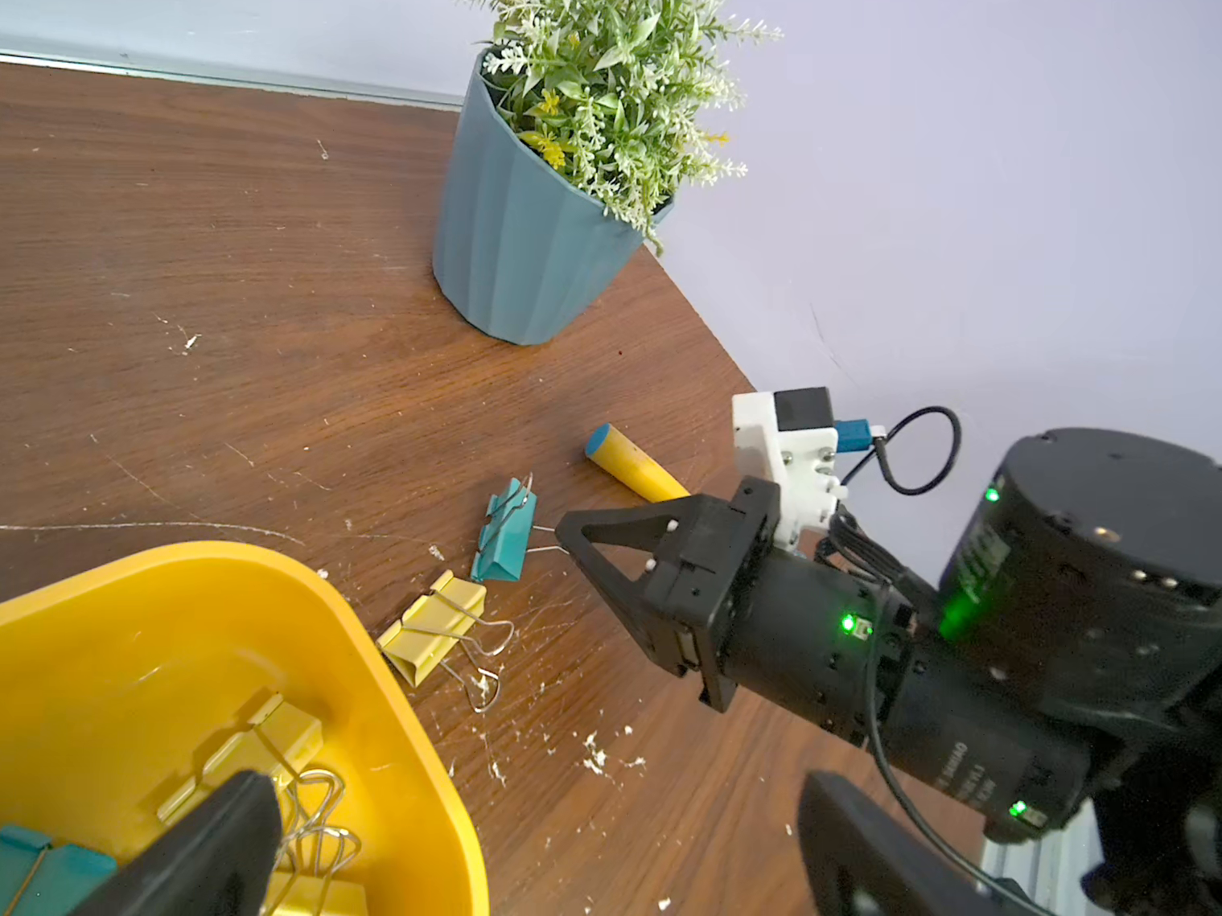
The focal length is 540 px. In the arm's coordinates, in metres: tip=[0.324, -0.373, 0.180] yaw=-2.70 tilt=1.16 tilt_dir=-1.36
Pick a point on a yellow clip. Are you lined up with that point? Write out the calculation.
Yellow clip: pixel (413, 649)
Going straight down, the gripper lands at: (343, 847)
Error right in the image ≈ 0.015 m
Error up in the image ≈ 0.070 m
Image right, in the arm's axes = (cos(yaw), sin(yaw)) = (cos(-2.70), sin(-2.70)) = (-0.904, -0.427)
Image up, in the arm's axes = (-sin(yaw), cos(yaw)) = (0.427, -0.904)
Move = error right * image right + error up * image up = 0.015 * (-0.904, -0.427) + 0.070 * (0.427, -0.904) = (0.016, -0.070) m
Target = tip + move = (0.324, -0.373) + (0.016, -0.070) = (0.340, -0.443) m
Distance to move = sqrt(0.016^2 + (-0.070)^2) = 0.072 m
Lined up (within 0.02 m)? 0.072 >= 0.02, so no
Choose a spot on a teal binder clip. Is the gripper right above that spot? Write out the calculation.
Teal binder clip: pixel (510, 511)
Going straight down, the gripper lands at: (343, 847)
Error right in the image ≈ 0.058 m
Error up in the image ≈ 0.147 m
Image right, in the arm's axes = (cos(yaw), sin(yaw)) = (cos(-2.70), sin(-2.70)) = (-0.904, -0.427)
Image up, in the arm's axes = (-sin(yaw), cos(yaw)) = (0.427, -0.904)
Move = error right * image right + error up * image up = 0.058 * (-0.904, -0.427) + 0.147 * (0.427, -0.904) = (0.010, -0.158) m
Target = tip + move = (0.324, -0.373) + (0.010, -0.158) = (0.334, -0.531) m
Distance to move = sqrt(0.010^2 + (-0.158)^2) = 0.158 m
Lined up (within 0.02 m)? 0.158 >= 0.02, so no
